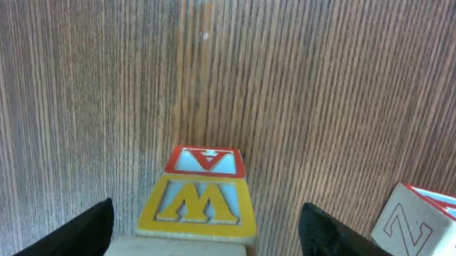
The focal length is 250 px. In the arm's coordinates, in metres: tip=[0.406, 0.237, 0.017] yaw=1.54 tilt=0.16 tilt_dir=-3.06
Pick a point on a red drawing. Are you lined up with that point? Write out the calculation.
Red drawing: at (413, 247)
Where the gripper would land: (207, 178)
Offset right in the picture ≈ 0.082 m
Offset up in the picture ≈ -0.014 m
Picture right, in the arm's axes = (cos(yaw), sin(yaw)) = (cos(1.54), sin(1.54)) = (0.031, 1.000)
Picture up, in the arm's axes = (-sin(yaw), cos(yaw)) = (-1.000, 0.031)
Move = offset right · picture right + offset up · picture up = 0.082 · (0.031, 1.000) + (-0.014) · (-1.000, 0.031) = (0.017, 0.082) m
Goal = tip + move = (0.406, 0.237) + (0.017, 0.082) = (0.423, 0.319) m
Length of the move = √(0.017² + 0.082²) = 0.084 m
Lined up (within 0.02 m)? 0.084 ≥ 0.02, so no
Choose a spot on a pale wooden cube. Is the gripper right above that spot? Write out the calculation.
Pale wooden cube: at (136, 250)
Where the gripper would land: (207, 178)
Offset right in the picture ≈ -0.015 m
Offset up in the picture ≈ 0.019 m (measured parallel to the ground, though from here the point appears below the landing spot)
Picture right, in the arm's axes = (cos(yaw), sin(yaw)) = (cos(1.54), sin(1.54)) = (0.031, 1.000)
Picture up, in the arm's axes = (-sin(yaw), cos(yaw)) = (-1.000, 0.031)
Move = offset right · picture right + offset up · picture up = -0.015 · (0.031, 1.000) + 0.019 · (-1.000, 0.031) = (-0.019, -0.014) m
Goal = tip + move = (0.406, 0.237) + (-0.019, -0.014) = (0.387, 0.223) m
Length of the move = √((-0.019)² + (-0.014)²) = 0.024 m
Lined up (within 0.02 m)? 0.024 ≥ 0.02, so no
